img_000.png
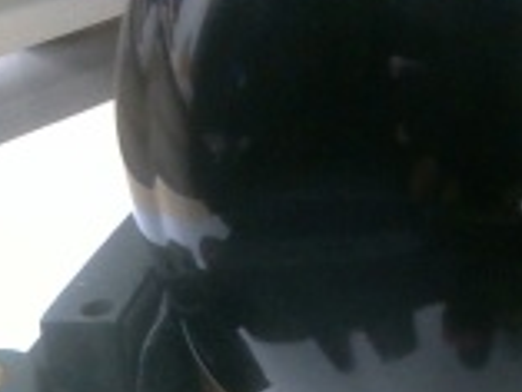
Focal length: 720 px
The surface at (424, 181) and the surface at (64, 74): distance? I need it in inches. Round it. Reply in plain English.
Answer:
I get 71 inches.
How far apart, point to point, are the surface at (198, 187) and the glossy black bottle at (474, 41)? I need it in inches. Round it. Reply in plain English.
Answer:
roughly 1 inch
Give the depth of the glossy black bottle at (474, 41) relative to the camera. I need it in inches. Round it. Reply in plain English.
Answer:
Approximately 2 inches.
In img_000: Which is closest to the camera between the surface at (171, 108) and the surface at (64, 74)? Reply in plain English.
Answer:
It looks like the surface at (171, 108) is nearer.
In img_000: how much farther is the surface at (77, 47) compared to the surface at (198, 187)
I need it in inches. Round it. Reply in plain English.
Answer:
Looks like 73 inches.
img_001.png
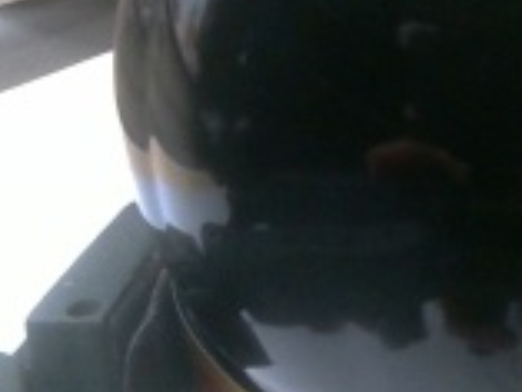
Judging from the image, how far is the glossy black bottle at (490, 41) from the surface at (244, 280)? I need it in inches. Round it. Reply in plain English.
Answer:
1 inch
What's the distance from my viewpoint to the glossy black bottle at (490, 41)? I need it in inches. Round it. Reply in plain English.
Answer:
The depth is 2 inches.
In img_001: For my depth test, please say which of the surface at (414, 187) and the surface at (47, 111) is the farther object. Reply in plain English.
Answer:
The surface at (47, 111) sits farther back.
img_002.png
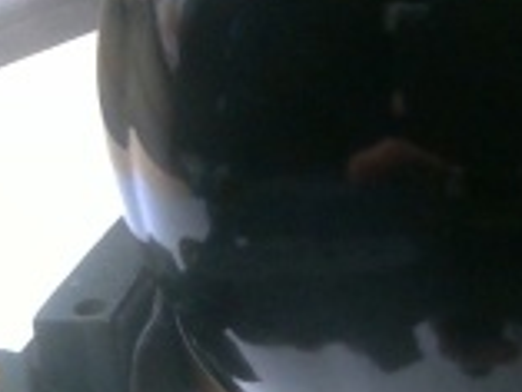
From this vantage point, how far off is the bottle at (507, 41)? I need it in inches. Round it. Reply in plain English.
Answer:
Its depth is about 2 inches.
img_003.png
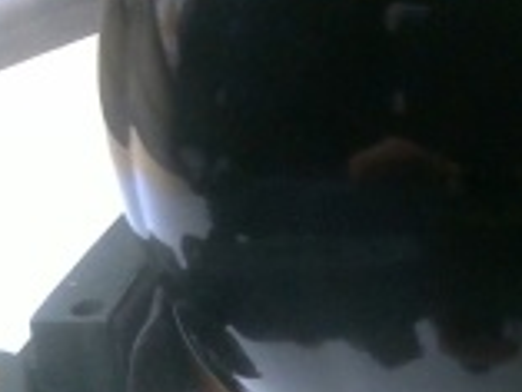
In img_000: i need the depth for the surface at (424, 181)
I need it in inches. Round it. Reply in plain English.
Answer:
Roughly 2 inches.
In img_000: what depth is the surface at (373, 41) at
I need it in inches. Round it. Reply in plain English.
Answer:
The depth is 2 inches.
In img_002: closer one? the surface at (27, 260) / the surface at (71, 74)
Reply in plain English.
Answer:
Pretty sure it's the surface at (27, 260).
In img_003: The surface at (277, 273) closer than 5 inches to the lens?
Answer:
Yes.
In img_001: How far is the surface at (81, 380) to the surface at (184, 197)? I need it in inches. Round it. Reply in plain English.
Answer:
It's about 1 inch.
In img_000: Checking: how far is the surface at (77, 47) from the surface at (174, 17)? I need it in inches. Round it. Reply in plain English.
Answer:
Approximately 77 inches.
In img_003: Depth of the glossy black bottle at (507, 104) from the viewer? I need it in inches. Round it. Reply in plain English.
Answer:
The glossy black bottle at (507, 104) sits about 2 inches away.
